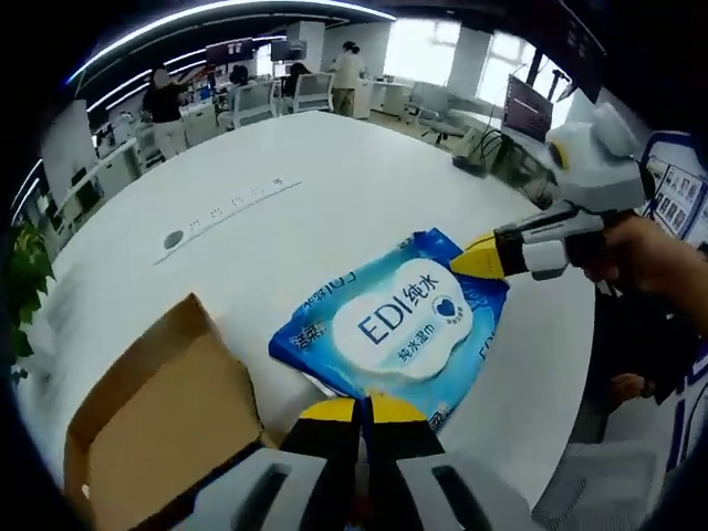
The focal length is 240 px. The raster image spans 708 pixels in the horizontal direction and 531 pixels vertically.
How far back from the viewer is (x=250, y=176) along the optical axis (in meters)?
0.391

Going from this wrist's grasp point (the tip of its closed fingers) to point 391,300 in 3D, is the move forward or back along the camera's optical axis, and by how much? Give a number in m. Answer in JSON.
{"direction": "forward", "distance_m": 0.032}

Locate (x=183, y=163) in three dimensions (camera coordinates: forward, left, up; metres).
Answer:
(0.462, 0.547, 0.378)

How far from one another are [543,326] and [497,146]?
0.791m

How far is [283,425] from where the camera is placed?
165 mm

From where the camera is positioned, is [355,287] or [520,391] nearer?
[355,287]

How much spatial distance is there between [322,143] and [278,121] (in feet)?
1.233

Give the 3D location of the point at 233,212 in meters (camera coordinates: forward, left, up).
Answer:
(0.319, 0.212, 0.122)

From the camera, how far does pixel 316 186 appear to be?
375 mm

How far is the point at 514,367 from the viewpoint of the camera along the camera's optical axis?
0.212 meters

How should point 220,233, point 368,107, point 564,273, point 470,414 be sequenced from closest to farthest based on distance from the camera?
point 470,414, point 220,233, point 564,273, point 368,107

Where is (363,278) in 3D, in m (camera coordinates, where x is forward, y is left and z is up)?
(0.161, 0.001, 0.007)

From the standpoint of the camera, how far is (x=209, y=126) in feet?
5.435

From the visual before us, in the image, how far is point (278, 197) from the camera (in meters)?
0.348

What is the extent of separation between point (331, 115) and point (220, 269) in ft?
2.708

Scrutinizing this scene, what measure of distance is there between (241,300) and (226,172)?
14.60 inches

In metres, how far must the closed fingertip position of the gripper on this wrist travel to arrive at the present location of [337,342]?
0.025

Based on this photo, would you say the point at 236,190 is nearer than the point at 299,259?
No

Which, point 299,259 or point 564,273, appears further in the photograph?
point 564,273

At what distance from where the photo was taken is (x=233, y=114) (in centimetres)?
148.9

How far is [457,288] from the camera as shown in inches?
6.86

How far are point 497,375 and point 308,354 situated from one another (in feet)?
0.647

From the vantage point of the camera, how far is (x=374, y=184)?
0.395 meters

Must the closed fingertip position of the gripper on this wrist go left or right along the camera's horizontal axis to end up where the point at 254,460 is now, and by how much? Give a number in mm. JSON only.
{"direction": "left", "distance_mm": 28}

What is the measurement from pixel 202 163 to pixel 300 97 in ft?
7.495

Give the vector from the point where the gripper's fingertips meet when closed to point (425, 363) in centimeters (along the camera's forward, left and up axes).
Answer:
(1.0, -3.9, 0.5)

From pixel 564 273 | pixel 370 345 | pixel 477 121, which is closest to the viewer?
pixel 370 345
